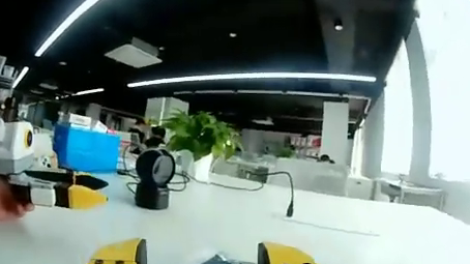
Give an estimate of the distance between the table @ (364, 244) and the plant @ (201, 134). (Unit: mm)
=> 759 mm
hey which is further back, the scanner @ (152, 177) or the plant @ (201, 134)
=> the plant
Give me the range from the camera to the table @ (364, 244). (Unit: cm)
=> 32.6 cm
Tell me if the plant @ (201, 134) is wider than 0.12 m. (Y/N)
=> Y
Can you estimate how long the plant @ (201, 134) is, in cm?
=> 32.0 cm
